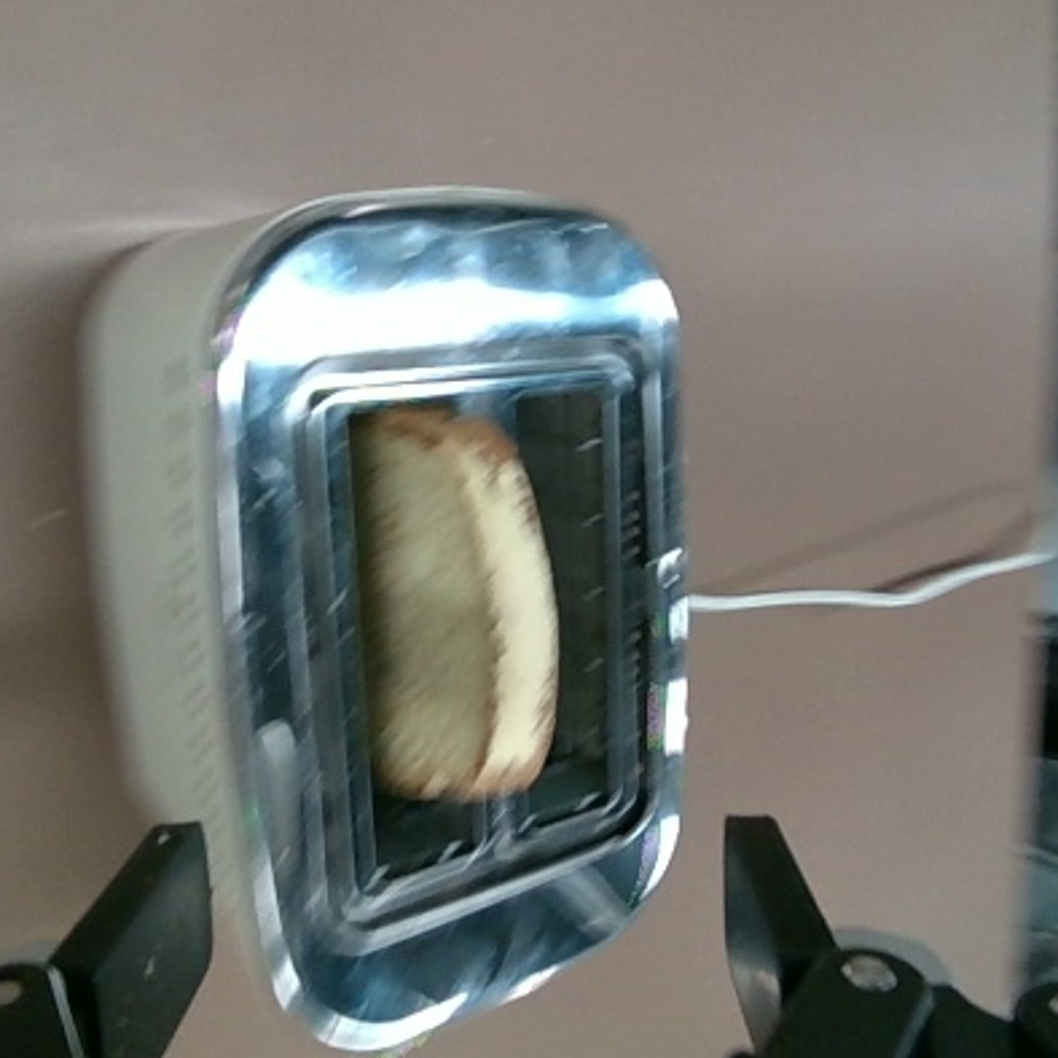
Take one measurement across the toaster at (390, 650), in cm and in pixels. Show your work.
True span: about 23.9 cm
Opposite edges: (374, 194), (405, 1042)
Apparent span = sqrt((405 - 374)^2 + (1042 - 194)^2) = 849 px
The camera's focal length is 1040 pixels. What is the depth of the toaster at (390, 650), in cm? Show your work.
Distance = focal length * true span / apparent span = 1040 * 23.9 / 849 = 29.3 cm
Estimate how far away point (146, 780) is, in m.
0.414
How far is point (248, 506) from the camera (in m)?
0.258
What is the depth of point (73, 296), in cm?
39.5
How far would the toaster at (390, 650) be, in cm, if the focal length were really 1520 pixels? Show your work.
Distance = focal length * true span / apparent span = 1520 * 23.9 / 849 = 42.8 cm
